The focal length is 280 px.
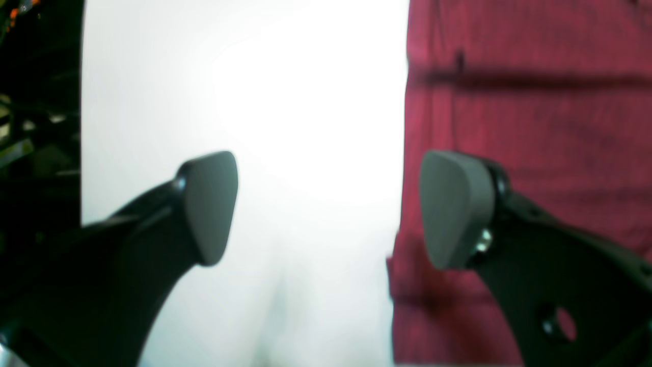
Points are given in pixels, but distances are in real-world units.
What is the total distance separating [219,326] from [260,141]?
16.3 cm

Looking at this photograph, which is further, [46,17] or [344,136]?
[46,17]

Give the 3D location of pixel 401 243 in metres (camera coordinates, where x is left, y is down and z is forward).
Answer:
(-0.053, 0.043, 0.209)

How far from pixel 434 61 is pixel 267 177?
16.3 cm

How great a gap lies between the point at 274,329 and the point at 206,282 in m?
0.073

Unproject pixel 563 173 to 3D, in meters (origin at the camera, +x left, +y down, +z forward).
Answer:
(-0.163, -0.009, 0.192)

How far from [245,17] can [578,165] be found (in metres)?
0.293

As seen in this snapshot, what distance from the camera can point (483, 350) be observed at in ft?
0.635

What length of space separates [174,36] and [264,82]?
110mm

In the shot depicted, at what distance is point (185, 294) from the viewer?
24.6 centimetres

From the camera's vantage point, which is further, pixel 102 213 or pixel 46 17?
pixel 46 17

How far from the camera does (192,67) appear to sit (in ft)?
0.851

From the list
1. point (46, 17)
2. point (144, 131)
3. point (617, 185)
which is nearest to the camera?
point (617, 185)

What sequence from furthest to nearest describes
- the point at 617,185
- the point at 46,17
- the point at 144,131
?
the point at 46,17 → the point at 144,131 → the point at 617,185

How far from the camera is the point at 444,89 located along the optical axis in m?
0.211

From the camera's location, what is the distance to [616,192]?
0.184 meters

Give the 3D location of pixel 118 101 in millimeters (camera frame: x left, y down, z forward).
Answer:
(213, -85, 274)

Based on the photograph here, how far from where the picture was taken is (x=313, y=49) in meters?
0.236

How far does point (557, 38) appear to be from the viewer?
19.6cm

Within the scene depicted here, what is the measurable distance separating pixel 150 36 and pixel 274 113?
0.521ft

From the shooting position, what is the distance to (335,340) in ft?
0.715

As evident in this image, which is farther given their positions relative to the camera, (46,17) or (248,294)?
(46,17)

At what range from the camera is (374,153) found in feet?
0.720
